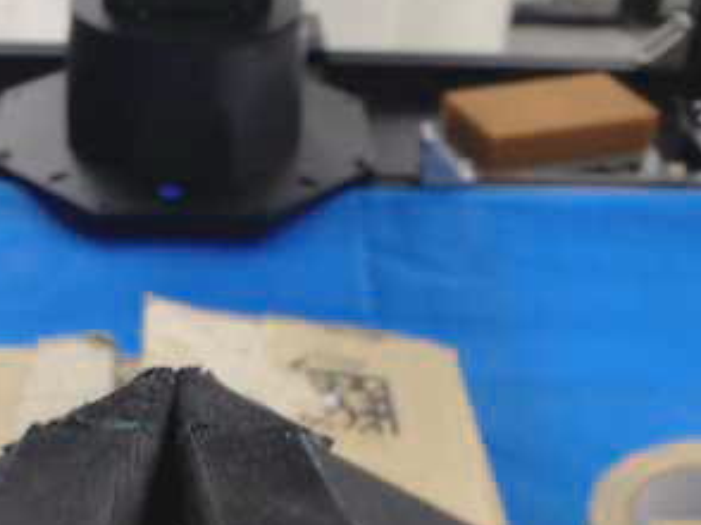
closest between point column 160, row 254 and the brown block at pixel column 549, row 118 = Point column 160, row 254
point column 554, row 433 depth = 64.6 cm
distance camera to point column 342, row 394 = 45.0 cm
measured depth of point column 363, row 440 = 43.2 cm
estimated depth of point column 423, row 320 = 71.4 cm
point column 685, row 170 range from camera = 88.8 cm
